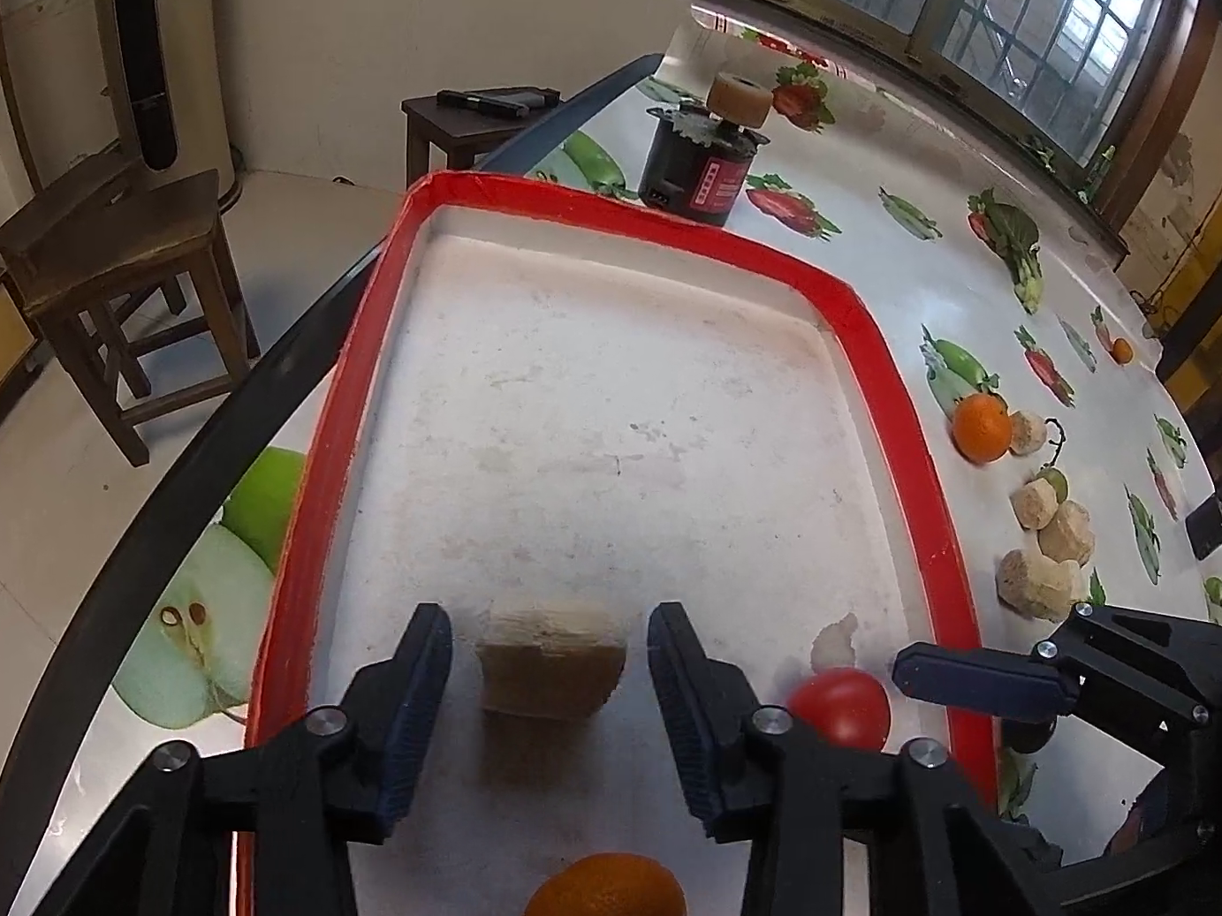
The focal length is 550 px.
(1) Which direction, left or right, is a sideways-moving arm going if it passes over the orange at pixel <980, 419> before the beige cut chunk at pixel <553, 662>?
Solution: left
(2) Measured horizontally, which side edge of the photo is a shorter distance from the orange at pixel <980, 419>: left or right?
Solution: right
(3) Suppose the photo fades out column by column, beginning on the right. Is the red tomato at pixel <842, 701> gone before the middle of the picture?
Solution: yes
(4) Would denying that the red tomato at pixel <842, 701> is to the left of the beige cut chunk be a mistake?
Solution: no
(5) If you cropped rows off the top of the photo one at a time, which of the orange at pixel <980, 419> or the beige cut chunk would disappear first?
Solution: the orange
